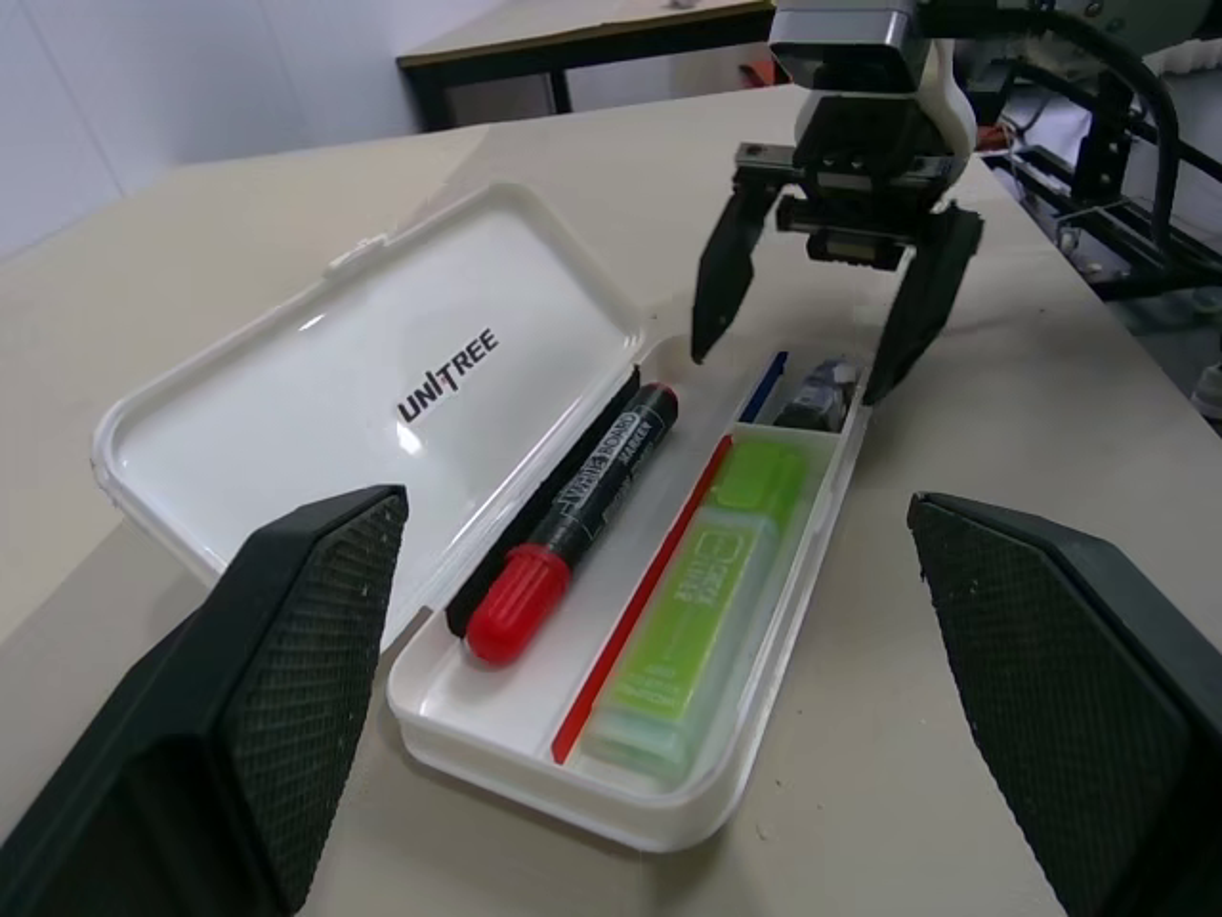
To pick up the red marker located at (531, 583), how wide is it across (mm)?
16 mm.
To pick up the lime-green highlighter located at (659, 698), how wide is it across (mm)?
25 mm.
Which object lies further away from the lens, the UNITREE lettering located at (443, 381) or the red marker located at (531, 583)?
Options: the red marker | the UNITREE lettering
the UNITREE lettering
